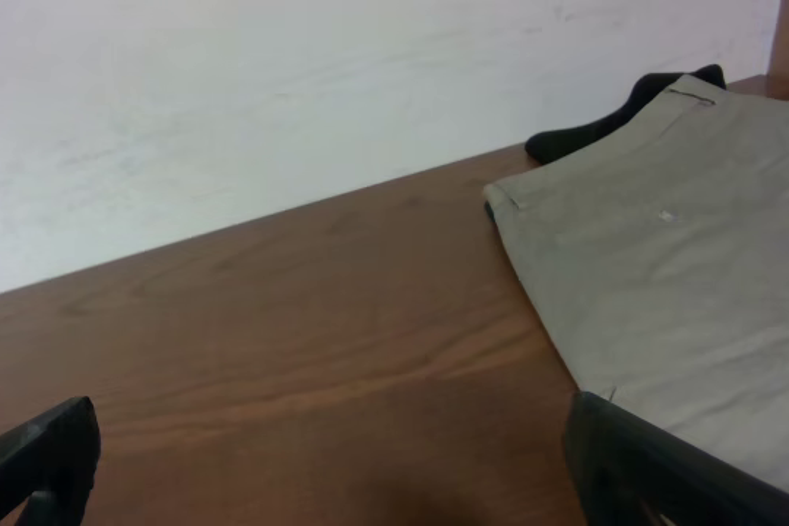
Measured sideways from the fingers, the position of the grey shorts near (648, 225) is 8.7 in to the right.
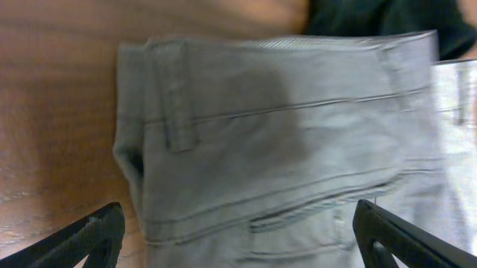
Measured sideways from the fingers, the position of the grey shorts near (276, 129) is 1.0 in to the right.
